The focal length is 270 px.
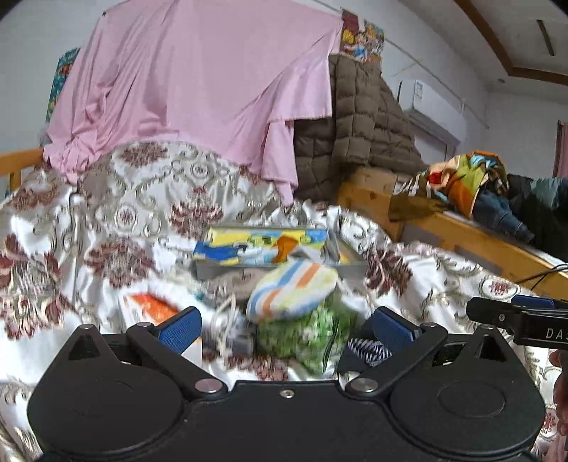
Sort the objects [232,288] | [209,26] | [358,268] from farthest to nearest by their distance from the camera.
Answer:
[209,26]
[358,268]
[232,288]

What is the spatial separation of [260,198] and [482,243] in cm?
64.8

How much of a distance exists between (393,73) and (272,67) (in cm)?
95.3

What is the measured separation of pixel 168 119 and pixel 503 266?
4.058ft

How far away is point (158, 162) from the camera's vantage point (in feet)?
2.319

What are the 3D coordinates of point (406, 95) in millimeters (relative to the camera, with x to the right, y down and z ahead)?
(815, -1022, 1466)

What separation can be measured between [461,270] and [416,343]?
447 mm

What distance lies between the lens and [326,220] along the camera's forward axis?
0.804 metres

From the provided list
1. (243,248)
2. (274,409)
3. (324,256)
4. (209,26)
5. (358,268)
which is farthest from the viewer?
(209,26)

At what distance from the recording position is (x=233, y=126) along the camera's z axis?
1.114 metres

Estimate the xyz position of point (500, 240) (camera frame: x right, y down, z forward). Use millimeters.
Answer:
(477, -10, 453)

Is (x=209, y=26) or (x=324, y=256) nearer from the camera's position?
(x=324, y=256)

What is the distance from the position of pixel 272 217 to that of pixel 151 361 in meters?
0.736

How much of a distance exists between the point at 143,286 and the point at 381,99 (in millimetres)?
1112

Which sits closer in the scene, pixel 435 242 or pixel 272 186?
pixel 435 242

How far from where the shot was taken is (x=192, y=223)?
0.689 metres

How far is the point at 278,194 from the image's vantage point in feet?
3.054

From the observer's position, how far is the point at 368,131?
83.2 cm

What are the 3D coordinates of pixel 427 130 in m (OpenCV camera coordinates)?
(1.090, -0.887, 1.720)

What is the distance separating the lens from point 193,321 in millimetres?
126

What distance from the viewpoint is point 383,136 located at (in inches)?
37.64

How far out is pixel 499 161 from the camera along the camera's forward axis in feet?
1.961
